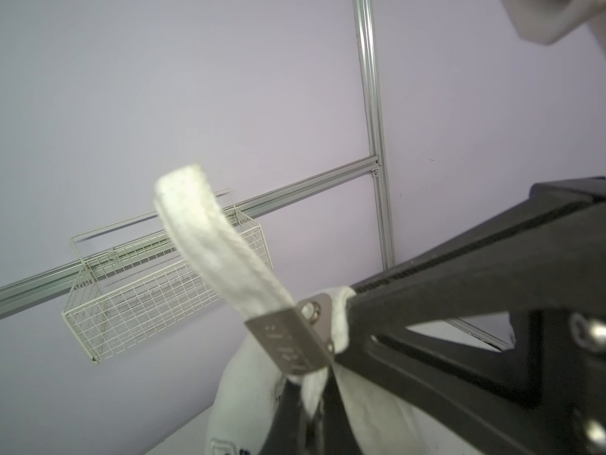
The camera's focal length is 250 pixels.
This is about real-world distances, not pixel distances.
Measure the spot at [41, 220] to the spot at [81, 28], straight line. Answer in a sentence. Taking depth into account, the spot at [41, 220] and the spot at [81, 28] are 27.6 cm apart.
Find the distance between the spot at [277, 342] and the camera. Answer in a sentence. The photo places the spot at [277, 342] at a depth of 7.1 cm.
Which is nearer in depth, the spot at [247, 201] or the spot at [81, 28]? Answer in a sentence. Checking the spot at [247, 201] against the spot at [81, 28], the one with less depth is the spot at [81, 28].
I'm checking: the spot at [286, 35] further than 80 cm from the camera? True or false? false
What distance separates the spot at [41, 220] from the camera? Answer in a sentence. The spot at [41, 220] has a depth from the camera of 40.8 cm.
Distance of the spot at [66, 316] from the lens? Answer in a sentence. The estimated depth of the spot at [66, 316] from the camera is 31.1 cm.
